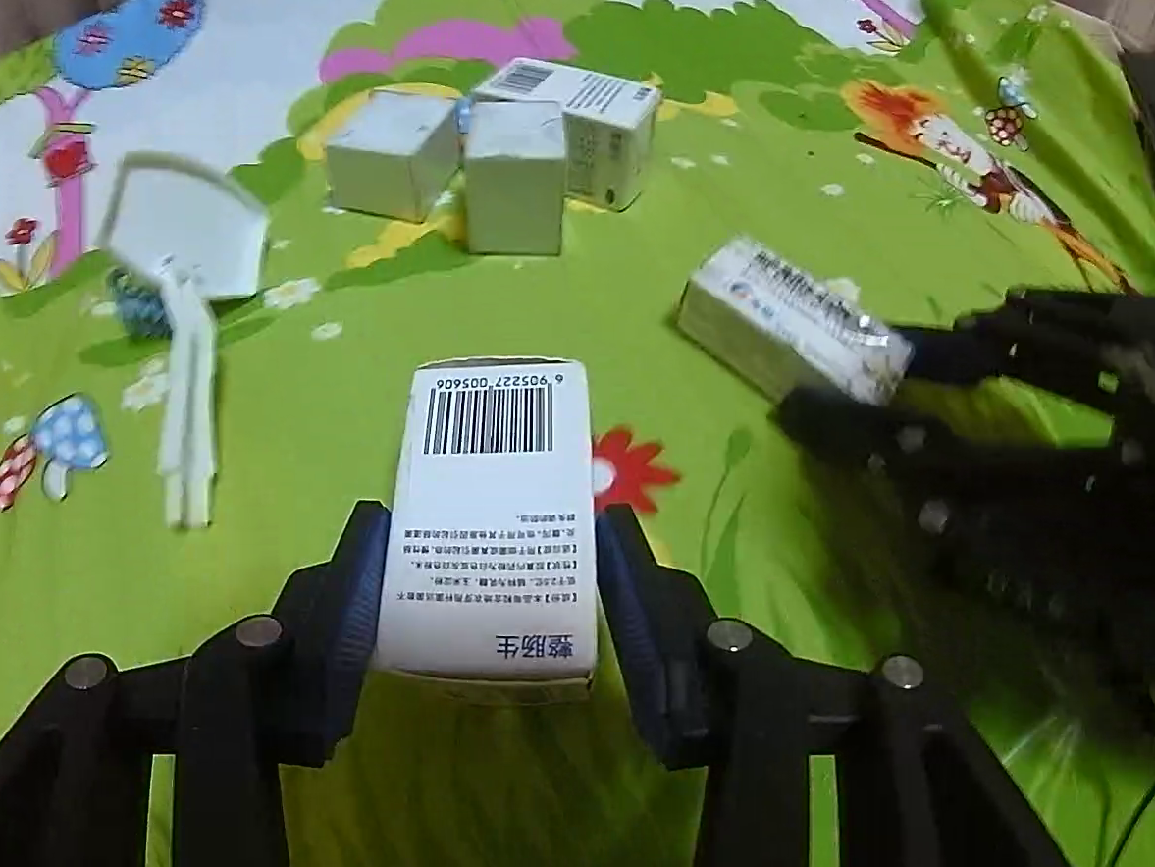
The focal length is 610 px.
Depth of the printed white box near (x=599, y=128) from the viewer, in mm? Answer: 210 millimeters
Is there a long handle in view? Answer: yes
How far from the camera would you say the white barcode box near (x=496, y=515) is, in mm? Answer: 109 millimeters
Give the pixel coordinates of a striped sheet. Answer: I don't see a striped sheet.
